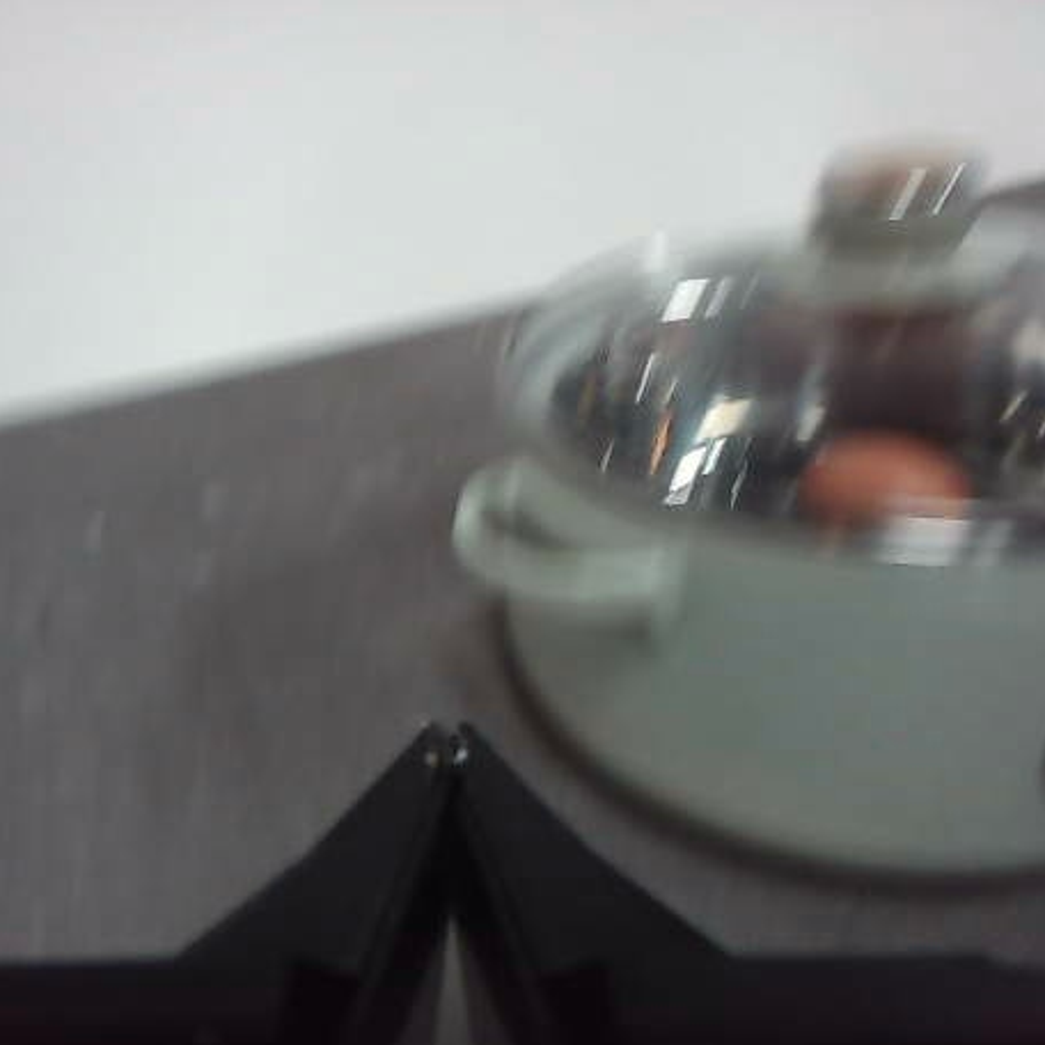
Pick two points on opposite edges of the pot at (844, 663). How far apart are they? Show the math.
Actual size ≈ 18.9 cm
Opposite edges: (807, 218), (807, 862)
Size in pixels = 862 − 218 = 644 px
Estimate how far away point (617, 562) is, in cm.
28.1
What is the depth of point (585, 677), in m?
0.320
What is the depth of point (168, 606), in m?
0.506
